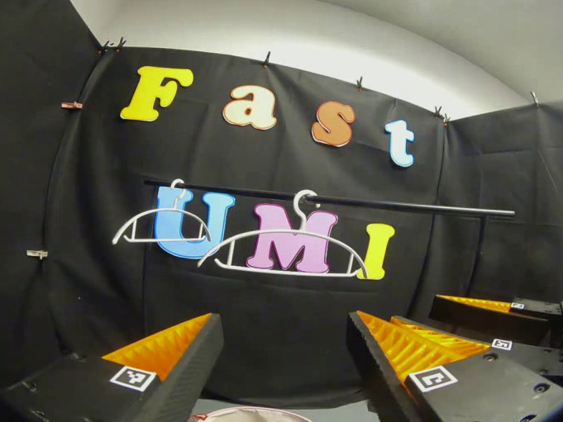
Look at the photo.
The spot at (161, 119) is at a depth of 1.04 m.
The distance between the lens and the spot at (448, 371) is 0.07 m.
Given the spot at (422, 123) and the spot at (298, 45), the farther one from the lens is the spot at (298, 45).
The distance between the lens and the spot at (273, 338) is 1.04 m.
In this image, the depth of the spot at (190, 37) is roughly 1.23 m.
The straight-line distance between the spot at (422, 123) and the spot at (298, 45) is 1.00 m.
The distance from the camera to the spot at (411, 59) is 1.59 m.
